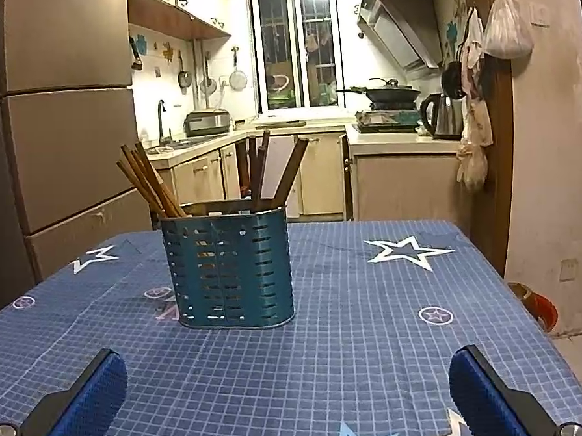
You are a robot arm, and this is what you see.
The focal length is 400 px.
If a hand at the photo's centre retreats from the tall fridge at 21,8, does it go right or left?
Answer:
Right
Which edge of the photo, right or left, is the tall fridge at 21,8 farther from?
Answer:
Right
